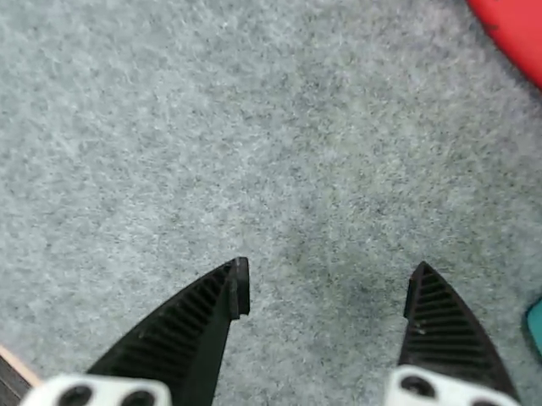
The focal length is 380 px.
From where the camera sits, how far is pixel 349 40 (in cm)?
13.1

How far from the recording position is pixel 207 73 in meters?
0.136

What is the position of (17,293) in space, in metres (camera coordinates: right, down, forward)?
(-0.103, 0.040, 0.162)

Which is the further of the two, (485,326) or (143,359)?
(485,326)

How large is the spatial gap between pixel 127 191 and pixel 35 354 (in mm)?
87

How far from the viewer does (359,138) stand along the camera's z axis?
13.8 cm

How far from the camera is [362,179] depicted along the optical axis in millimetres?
141

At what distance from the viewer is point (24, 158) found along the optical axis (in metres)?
0.148

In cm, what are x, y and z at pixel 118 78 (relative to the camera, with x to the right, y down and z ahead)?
(-5.2, -4.3, 13.9)

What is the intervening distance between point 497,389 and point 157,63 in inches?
5.25

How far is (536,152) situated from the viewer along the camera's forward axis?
13.5 centimetres

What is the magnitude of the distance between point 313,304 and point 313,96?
81 millimetres

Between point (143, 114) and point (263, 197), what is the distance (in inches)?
2.11

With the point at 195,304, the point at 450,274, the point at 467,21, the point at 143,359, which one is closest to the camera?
the point at 143,359

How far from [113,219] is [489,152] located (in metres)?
0.142

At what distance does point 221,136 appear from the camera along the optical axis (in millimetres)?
141

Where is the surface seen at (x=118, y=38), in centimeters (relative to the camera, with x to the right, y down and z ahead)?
(-5.0, -5.6, 13.5)

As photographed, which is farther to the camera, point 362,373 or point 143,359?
point 362,373

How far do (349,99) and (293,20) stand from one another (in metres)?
0.032

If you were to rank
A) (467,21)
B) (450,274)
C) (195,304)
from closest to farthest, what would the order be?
(195,304) < (467,21) < (450,274)

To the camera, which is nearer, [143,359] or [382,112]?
[143,359]

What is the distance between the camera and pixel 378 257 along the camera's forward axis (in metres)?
0.148

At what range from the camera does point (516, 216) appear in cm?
14.0
